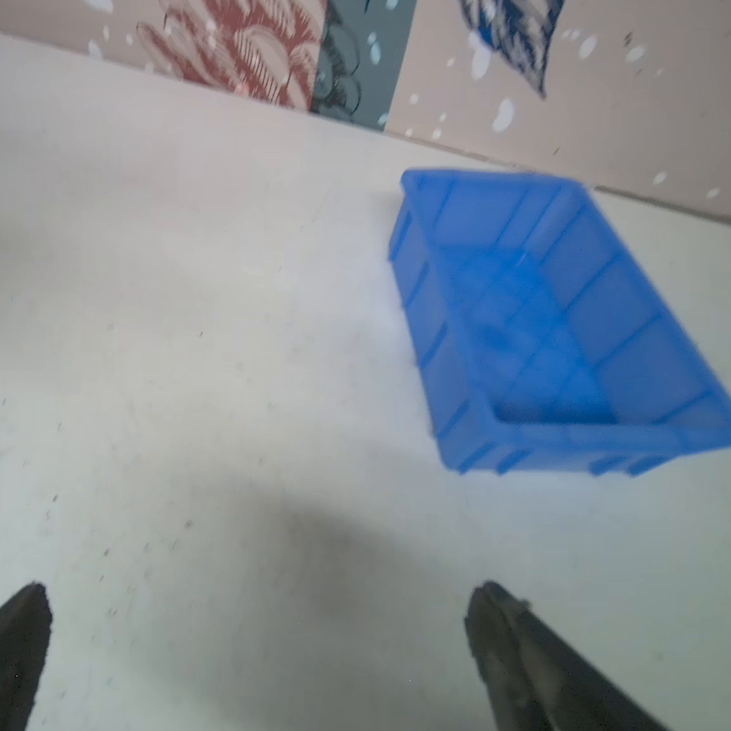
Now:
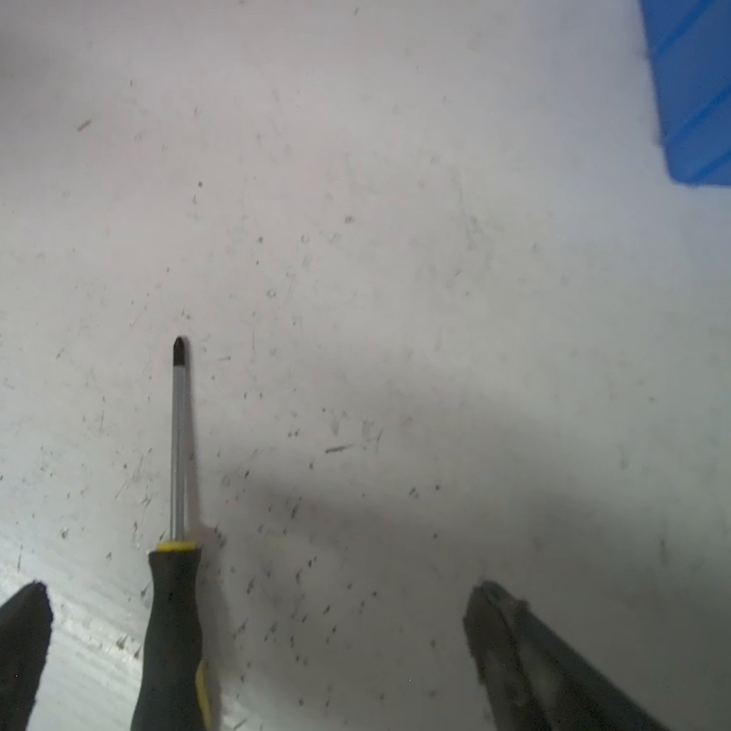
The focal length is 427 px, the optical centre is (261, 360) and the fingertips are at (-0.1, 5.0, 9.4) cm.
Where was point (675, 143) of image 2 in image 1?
[441, 439]
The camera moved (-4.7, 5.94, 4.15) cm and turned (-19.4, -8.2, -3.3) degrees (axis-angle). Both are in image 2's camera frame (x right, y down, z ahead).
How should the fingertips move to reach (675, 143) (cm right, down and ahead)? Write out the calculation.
Match in image 1: (441, 439)
Lens distortion: small, but non-square pixels can throw off triangulation
Depth by eye ≈ 19.1 cm
Right of the camera ≈ 18.6 cm
Down from the camera ≈ -9.1 cm
From the fingertips = (right, down, depth) - fingertips = (18.6, -9.1, 19.1) - (-0.1, 5.0, 9.4) = (18.7, -14.1, 9.7) cm
Would closing now pinch that exact spot? no
